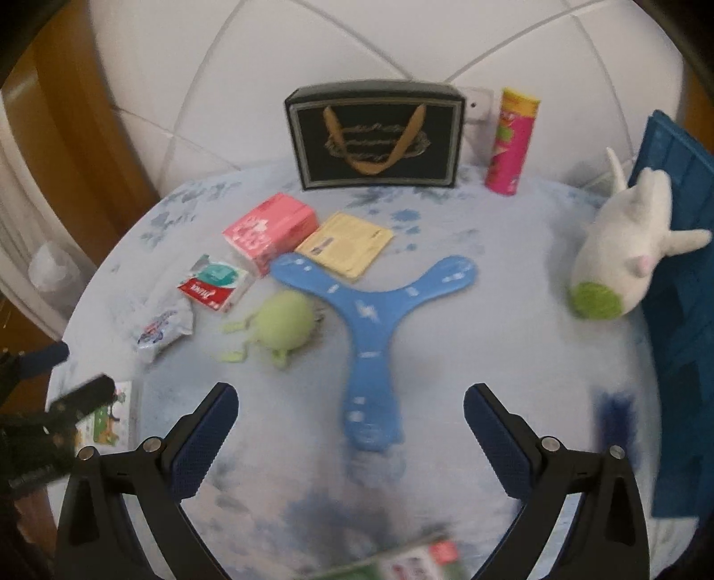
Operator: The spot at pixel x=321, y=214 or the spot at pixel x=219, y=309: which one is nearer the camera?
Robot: Of the spot at pixel x=321, y=214 and the spot at pixel x=219, y=309, nearest the camera position is the spot at pixel x=219, y=309.
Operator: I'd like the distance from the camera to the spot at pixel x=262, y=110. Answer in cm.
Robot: The distance from the camera to the spot at pixel x=262, y=110 comes out to 45.8 cm.
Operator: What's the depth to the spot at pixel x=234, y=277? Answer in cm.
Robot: From where the picture was taken, the spot at pixel x=234, y=277 is about 34.0 cm away.
